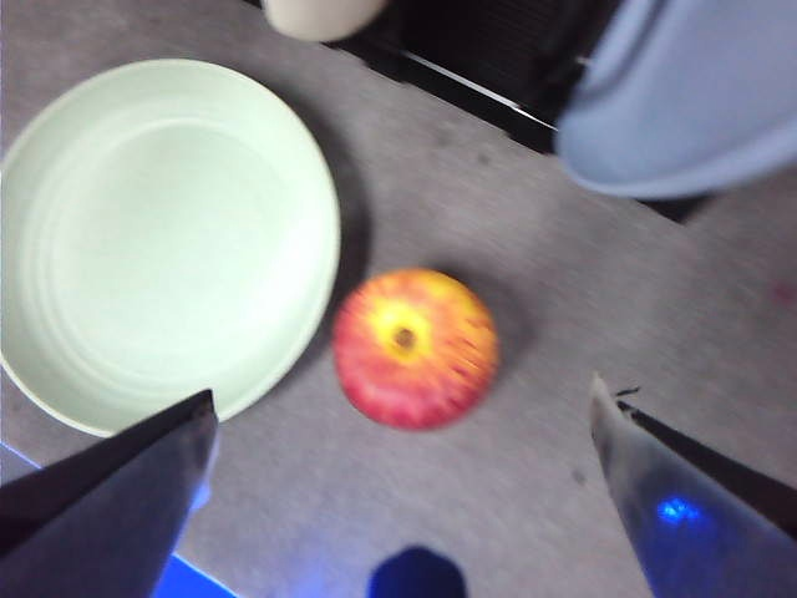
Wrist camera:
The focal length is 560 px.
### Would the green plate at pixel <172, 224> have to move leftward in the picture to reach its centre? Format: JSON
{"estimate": "no"}

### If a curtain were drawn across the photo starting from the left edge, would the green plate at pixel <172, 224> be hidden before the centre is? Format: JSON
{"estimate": "yes"}

